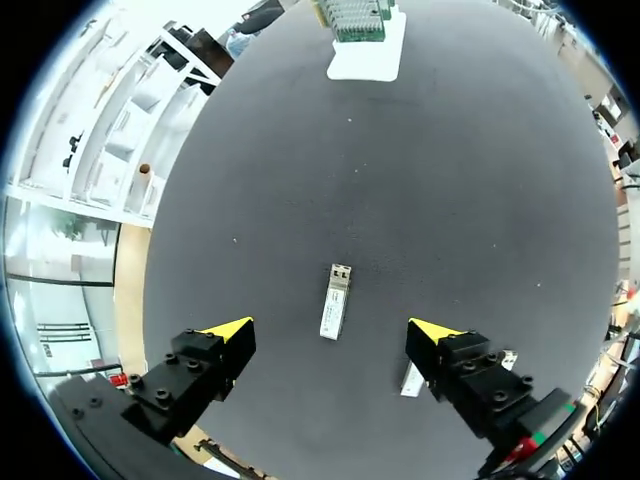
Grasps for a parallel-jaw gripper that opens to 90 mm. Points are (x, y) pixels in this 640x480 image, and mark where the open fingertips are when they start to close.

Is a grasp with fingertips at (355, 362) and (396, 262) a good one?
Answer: No

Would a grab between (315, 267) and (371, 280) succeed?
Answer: Yes

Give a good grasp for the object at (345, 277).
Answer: [[314, 296], [360, 307]]

